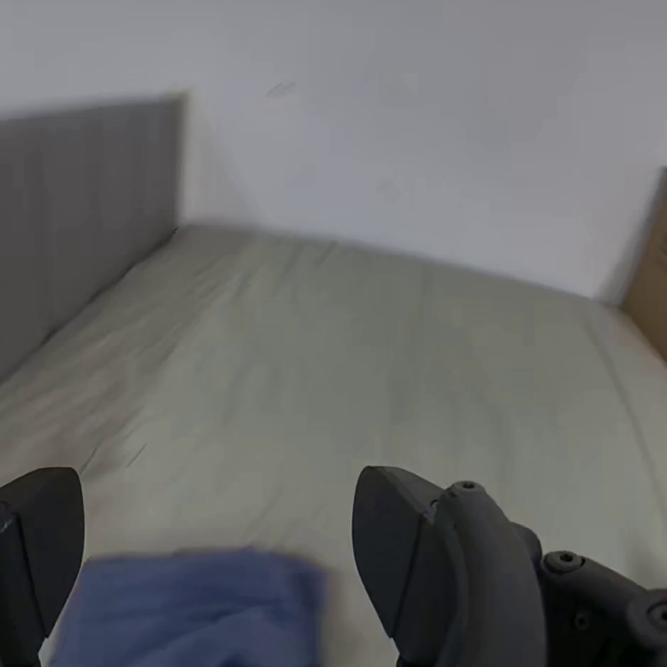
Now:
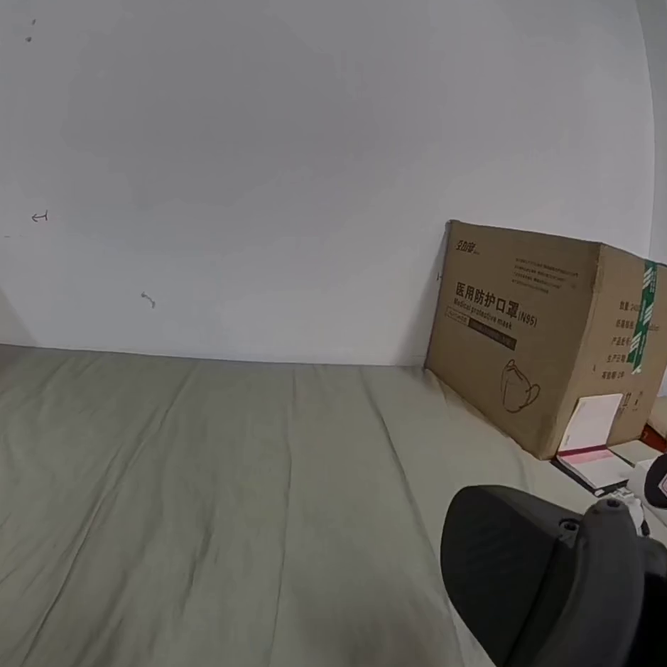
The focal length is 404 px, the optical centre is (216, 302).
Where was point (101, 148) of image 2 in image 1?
[349, 28]
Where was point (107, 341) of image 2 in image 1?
[338, 229]
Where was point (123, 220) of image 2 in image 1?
[370, 105]
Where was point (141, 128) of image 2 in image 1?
[392, 13]
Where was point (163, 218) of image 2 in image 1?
[412, 109]
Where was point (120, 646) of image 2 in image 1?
hidden
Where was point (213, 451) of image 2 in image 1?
[483, 357]
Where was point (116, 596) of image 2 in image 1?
hidden
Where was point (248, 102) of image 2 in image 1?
[500, 5]
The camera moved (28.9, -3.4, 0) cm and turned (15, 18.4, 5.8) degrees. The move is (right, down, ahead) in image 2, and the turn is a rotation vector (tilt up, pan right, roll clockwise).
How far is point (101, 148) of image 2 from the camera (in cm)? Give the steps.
Same point in image 1: (349, 28)
Lens distortion: too large to triangulate
Depth by eye ≈ 104.1 cm
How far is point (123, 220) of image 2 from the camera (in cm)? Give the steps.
Same point in image 1: (370, 105)
Lens distortion: too large to triangulate
Depth by eye ≈ 109.3 cm
